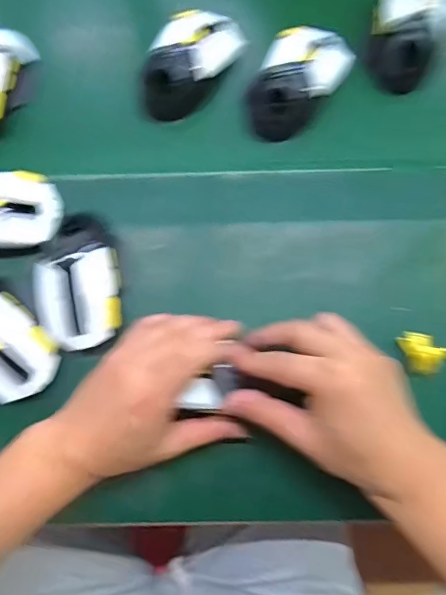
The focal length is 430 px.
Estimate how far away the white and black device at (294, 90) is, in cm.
42.1
